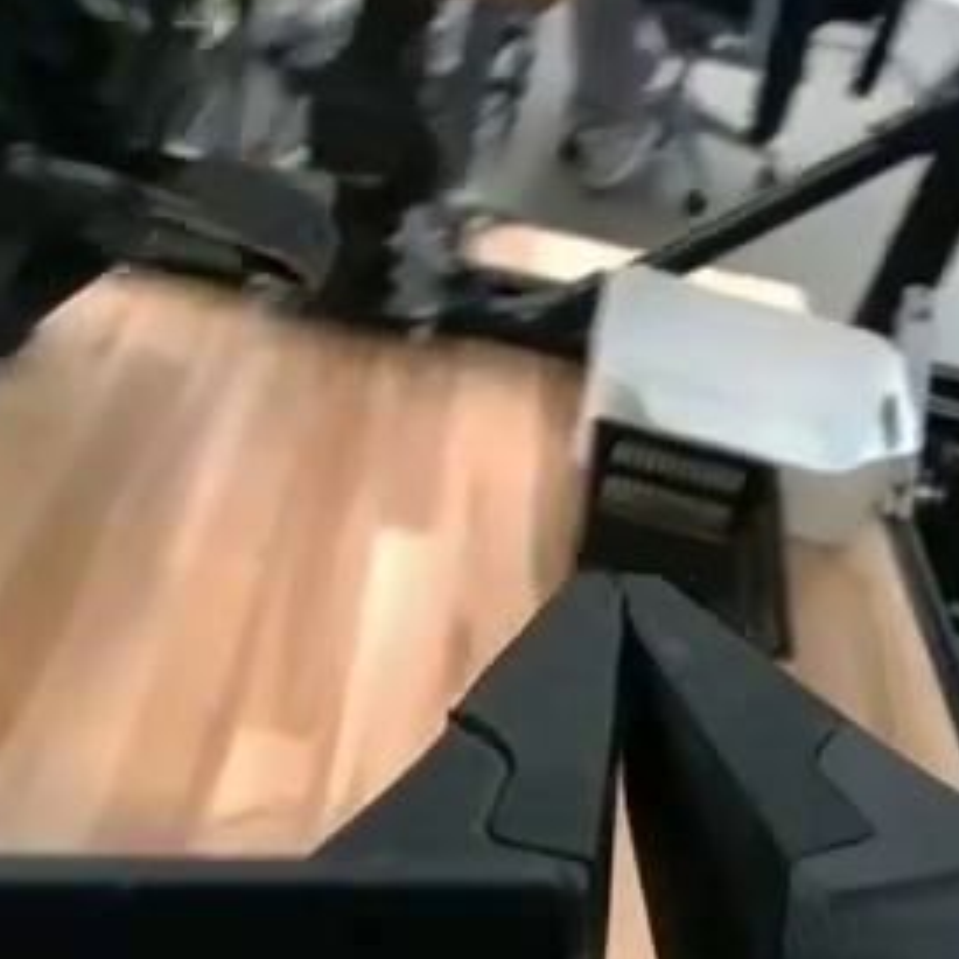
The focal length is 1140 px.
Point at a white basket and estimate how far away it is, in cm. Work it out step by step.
Location: (743, 376)
Edges: (590, 366), (913, 457)
Size in the image = sqrt((913 - 590)^2 + (457 - 366)^2) = 336 px
Physical size ≈ 19.9 cm
Depth = focal length * physical size / size in the image = 1140 * 19.9 / 336 = 67.5 cm
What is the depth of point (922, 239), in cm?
75.4
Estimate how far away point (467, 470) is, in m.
0.684
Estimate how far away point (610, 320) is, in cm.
71.4
